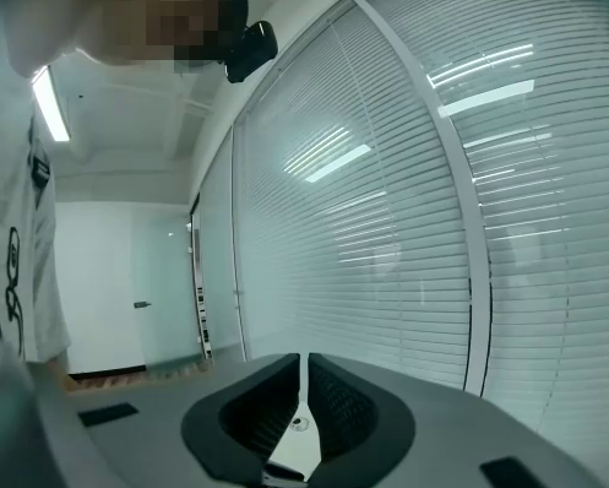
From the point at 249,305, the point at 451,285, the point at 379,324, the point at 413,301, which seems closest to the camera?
the point at 451,285

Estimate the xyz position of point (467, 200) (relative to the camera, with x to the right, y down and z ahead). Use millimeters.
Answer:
(302, -91, 277)

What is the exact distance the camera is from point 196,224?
2.81 meters

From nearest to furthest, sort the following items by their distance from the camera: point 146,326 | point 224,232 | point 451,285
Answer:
point 451,285 < point 224,232 < point 146,326

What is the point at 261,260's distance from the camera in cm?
90.8

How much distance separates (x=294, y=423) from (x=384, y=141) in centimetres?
94.4

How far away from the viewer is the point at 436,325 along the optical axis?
0.33 meters

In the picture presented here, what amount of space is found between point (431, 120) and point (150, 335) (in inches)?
137.21

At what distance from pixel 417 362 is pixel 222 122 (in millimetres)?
2169

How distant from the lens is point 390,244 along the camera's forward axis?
1.434 ft

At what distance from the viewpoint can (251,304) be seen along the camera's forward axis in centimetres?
98.4

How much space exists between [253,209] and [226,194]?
1.614ft

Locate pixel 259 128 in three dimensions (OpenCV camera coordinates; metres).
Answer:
(-0.267, -0.687, 1.011)

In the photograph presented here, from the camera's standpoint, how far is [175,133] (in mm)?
2355

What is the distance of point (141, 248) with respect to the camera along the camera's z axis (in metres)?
2.31

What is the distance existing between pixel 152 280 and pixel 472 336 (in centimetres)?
333.1

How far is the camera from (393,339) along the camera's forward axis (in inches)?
15.82

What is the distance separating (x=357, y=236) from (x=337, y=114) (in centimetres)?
43.5

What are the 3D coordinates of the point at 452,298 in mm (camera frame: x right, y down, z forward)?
(314, 107, 315)

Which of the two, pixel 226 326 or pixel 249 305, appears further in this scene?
pixel 226 326

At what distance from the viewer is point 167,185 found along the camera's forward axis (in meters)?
2.76

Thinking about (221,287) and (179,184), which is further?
(179,184)

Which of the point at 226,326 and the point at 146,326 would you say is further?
the point at 146,326
